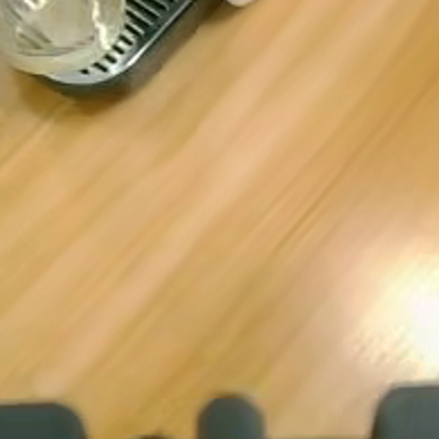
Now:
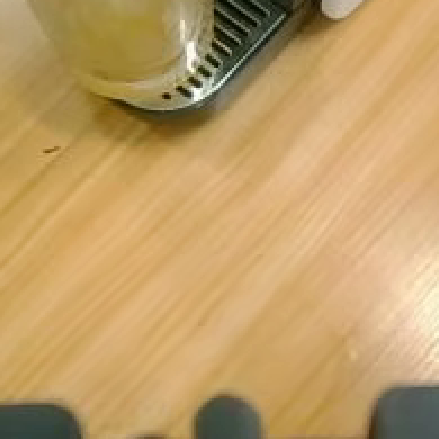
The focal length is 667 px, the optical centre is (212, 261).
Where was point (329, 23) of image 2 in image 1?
[233, 10]
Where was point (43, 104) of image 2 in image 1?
out of view
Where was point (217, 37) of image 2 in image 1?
[129, 20]
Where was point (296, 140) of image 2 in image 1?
[206, 113]
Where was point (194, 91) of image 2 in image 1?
[110, 66]
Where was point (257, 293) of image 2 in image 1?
[174, 247]
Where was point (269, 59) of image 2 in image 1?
[179, 41]
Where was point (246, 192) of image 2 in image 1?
[162, 159]
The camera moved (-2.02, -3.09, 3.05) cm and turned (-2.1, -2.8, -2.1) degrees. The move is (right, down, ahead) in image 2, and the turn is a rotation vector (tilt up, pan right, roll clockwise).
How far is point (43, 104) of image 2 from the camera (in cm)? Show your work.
In image 1: out of view, so can't triangulate
Depth by eye ≈ 29.6 cm
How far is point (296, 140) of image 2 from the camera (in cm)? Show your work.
In image 1: (206, 113)
Lens distortion: small
With the camera's turn undone = (206, 113) rotated by (2.1, 2.8, 2.1) degrees = (245, 87)
Parallax in y = 87 - 140 = -53 px
Pixels from centre = 87 - 261 = -174 px
Depth = (focal length · move down - pixels from centre · move ahead) / parallax = (667 · (-3.09) - (-174) · 3.05) / (-53) = (-2061.03 - (-530.7)) / (-53) = -1530.33 / (-53) = 28.9 cm
